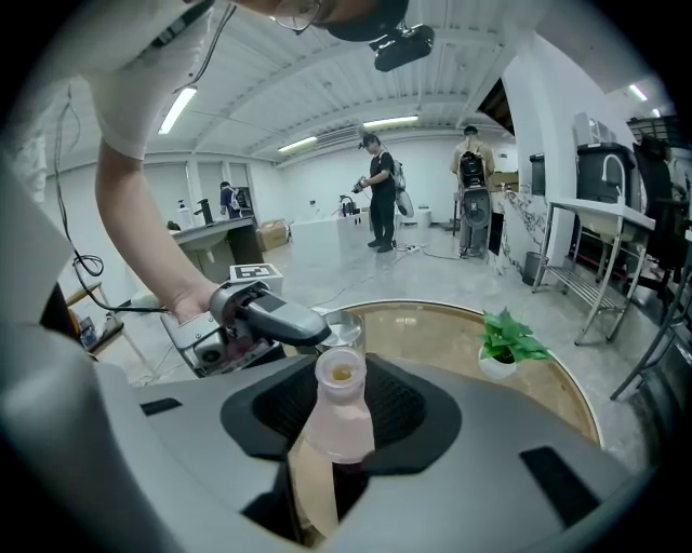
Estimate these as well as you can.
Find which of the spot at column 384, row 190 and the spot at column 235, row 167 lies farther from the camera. The spot at column 235, row 167
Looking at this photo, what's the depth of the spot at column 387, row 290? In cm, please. 138cm
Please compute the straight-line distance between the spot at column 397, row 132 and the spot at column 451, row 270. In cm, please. 429cm
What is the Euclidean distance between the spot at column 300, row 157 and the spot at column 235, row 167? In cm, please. 206cm
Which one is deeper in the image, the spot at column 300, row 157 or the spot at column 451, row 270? The spot at column 300, row 157
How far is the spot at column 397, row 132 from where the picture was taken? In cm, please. 347cm
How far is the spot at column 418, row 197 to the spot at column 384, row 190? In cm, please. 294cm
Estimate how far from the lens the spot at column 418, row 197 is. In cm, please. 427cm
